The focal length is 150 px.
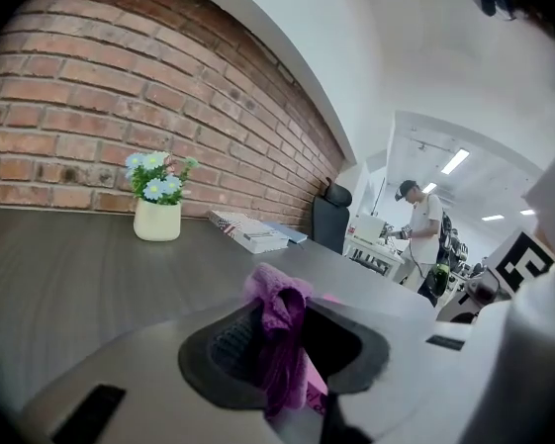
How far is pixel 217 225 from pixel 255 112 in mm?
442

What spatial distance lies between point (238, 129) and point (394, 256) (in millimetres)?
1525

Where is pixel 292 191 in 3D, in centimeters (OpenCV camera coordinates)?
(8.5, -17.6, 84.3)

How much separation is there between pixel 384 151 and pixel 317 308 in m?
1.500

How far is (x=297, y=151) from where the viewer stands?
753 millimetres

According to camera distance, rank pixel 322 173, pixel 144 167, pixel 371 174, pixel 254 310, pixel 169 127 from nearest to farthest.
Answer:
1. pixel 254 310
2. pixel 144 167
3. pixel 169 127
4. pixel 322 173
5. pixel 371 174

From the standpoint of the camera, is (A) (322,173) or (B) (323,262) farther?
(A) (322,173)

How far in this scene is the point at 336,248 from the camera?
1129 mm

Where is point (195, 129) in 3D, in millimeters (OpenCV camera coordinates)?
(-240, -274, 367)

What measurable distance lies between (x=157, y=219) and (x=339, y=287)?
1.436ft

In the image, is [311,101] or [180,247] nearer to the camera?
[180,247]

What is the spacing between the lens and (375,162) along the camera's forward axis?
1.242 meters

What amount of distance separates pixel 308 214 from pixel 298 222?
0.410ft

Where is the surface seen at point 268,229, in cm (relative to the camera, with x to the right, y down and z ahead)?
(-3.1, 2.7, 51.4)

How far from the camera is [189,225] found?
0.398 meters

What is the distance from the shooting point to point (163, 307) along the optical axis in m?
0.140

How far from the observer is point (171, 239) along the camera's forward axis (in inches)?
11.37

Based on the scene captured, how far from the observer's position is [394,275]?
112.6cm

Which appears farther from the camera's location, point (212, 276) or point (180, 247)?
point (180, 247)

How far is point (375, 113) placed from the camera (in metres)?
1.072

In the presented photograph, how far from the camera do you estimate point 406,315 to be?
0.264 m

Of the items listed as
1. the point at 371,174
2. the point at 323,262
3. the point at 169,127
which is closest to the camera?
the point at 169,127

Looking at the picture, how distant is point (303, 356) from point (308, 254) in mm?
432
